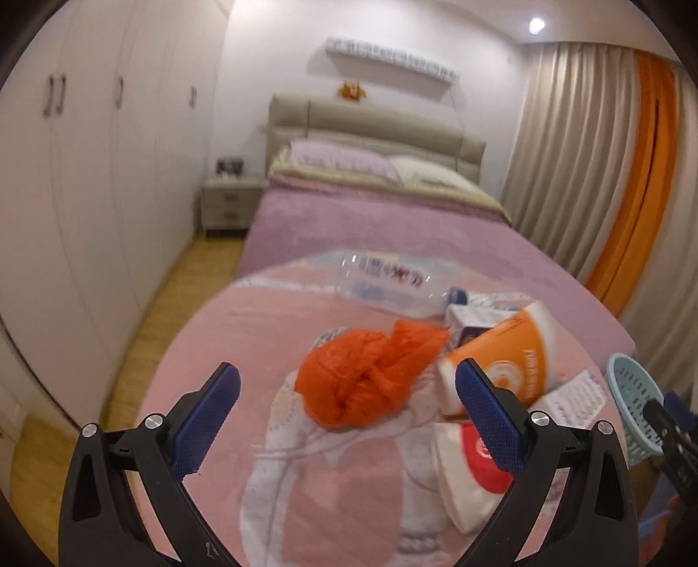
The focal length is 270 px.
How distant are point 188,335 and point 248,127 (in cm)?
208.2

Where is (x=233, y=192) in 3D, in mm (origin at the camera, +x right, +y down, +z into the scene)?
(-818, -683, 1678)

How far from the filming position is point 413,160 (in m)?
1.662

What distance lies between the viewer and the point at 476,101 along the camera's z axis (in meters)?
1.827

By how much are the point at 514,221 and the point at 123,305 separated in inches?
117.42

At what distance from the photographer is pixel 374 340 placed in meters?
0.197

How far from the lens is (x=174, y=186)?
125.3cm

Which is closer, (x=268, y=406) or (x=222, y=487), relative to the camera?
(x=222, y=487)

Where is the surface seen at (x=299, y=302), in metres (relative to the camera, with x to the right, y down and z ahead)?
(-0.055, 0.014, 0.294)

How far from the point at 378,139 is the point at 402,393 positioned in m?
2.034

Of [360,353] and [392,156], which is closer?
[360,353]

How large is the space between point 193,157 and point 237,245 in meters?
0.730

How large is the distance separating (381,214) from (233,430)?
47.28 inches

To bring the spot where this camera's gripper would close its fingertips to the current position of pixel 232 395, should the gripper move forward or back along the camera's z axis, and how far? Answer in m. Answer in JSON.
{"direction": "back", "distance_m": 0.037}

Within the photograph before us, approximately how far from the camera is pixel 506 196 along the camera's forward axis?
2.293 metres

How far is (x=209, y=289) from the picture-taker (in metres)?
1.356

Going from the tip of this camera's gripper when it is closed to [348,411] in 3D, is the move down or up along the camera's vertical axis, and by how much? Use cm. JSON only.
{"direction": "down", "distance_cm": 5.0}

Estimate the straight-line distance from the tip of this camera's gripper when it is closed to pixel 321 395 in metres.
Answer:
0.055

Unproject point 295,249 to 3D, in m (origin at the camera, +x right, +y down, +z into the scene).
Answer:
(-0.166, -0.124, 0.801)

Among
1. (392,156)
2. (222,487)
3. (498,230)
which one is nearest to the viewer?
(222,487)

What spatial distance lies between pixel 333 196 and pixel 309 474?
1348 millimetres

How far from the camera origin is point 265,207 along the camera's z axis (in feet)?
3.647

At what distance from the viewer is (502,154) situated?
2142mm

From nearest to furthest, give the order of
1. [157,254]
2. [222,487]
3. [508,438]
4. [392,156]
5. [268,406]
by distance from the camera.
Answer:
1. [508,438]
2. [222,487]
3. [268,406]
4. [157,254]
5. [392,156]

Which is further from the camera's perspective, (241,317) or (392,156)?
(392,156)

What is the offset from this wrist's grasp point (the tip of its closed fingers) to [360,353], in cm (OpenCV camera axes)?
(0.8, 1.0, 5.5)

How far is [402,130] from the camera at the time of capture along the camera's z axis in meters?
1.792
